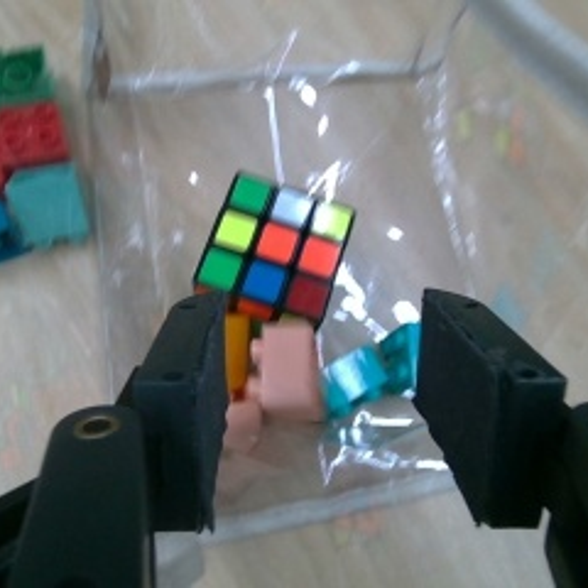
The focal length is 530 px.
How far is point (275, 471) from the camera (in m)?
0.253
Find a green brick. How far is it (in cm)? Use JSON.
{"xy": [3, 79], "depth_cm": 27.2}
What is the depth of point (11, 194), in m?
0.246
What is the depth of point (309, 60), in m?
0.331
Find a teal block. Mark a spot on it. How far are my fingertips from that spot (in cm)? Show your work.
Where the fingertips would meet: at (320, 325), depth: about 11.2 cm
Teal block: at (42, 189), depth: about 24.9 cm
Ahead = object depth - fingertip depth = 24.9 - 11.2 = 13.7 cm
Right of the fingertips: about -11.9 cm
Down from the fingertips: about -5.5 cm
Total distance = sqrt(ahead^2 + right^2 + down^2) = sqrt(13.7^2 + (-11.9)^2 + (-5.5)^2) = 19.0 cm
